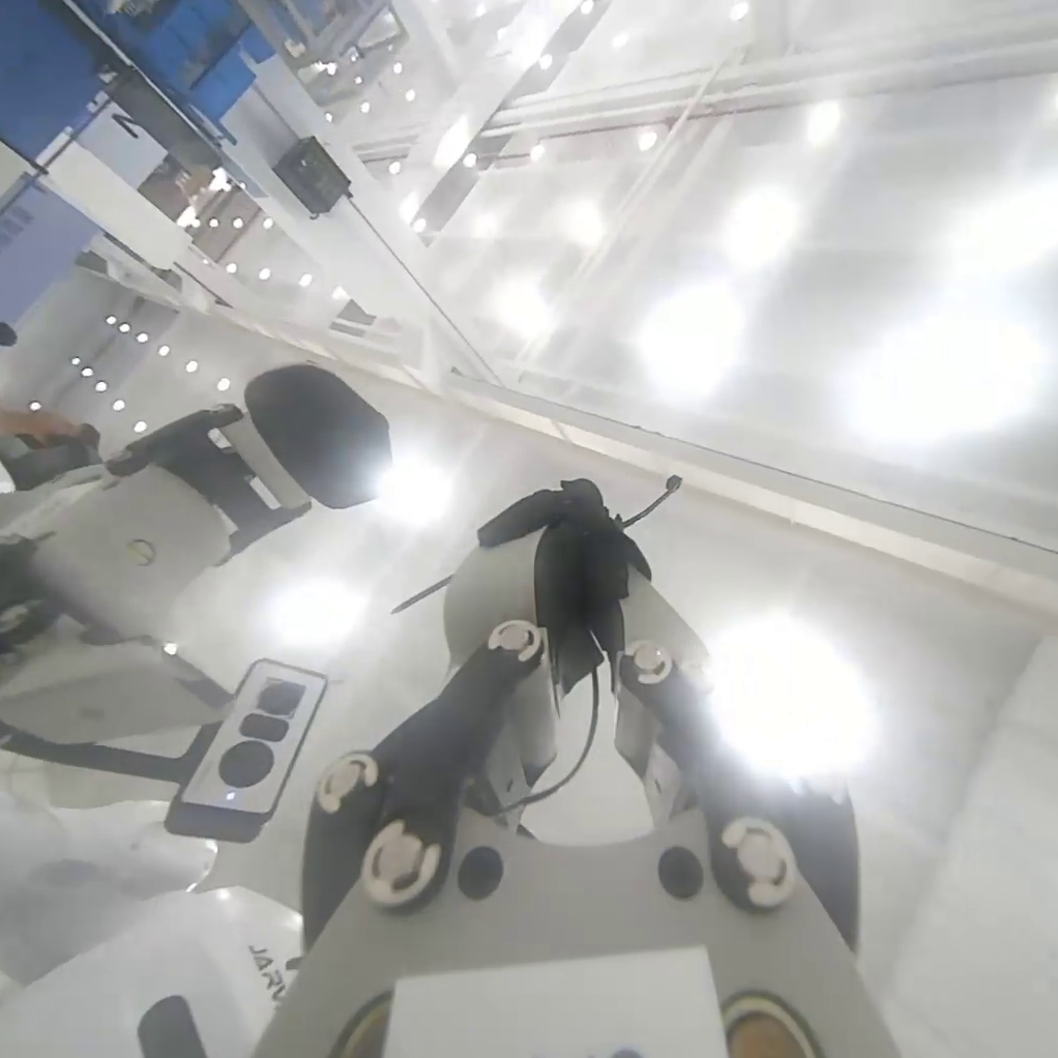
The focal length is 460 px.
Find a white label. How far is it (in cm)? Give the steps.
Pixel: (638, 1023)
Edge pixels: (390, 1020), (721, 1020)
Span in the image = 721 − 390 = 331 px
True span ≈ 3.7 cm
Depth = focal length × true span ÷ span in the image = 460 × 3.7 ÷ 331 = 5.1 cm
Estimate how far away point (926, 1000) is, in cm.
159.8
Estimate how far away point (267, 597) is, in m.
4.575
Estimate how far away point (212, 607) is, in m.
4.706
